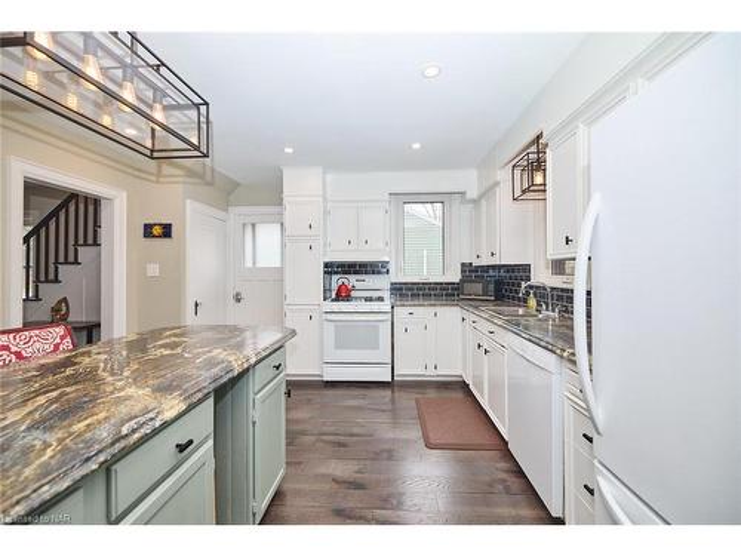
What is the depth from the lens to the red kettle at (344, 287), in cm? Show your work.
Edges: (343, 276), (343, 300)
True size parallel to the image plane ≈ 31.0 cm
Apparent size = 300 - 276 = 24 px
Focal length ≈ 330 px
Depth = focal length × true size / apparent size = 330 × 31.0 / 24 = 426.2 cm
